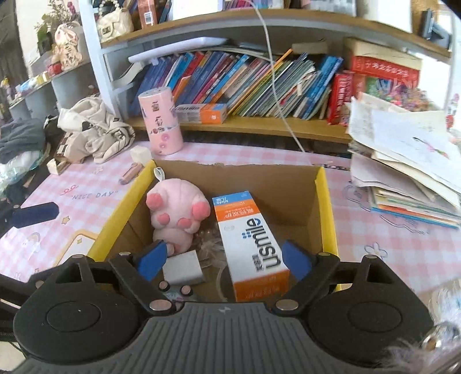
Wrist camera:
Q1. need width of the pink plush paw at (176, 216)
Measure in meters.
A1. 0.083 meters

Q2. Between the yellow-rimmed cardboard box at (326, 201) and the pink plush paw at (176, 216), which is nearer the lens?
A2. the yellow-rimmed cardboard box

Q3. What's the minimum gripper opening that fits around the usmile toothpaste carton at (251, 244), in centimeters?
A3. 5.4 centimeters

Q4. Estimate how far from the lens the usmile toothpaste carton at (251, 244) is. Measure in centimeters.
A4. 21.3 centimeters

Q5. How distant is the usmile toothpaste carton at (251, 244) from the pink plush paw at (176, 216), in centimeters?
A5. 11.0 centimeters

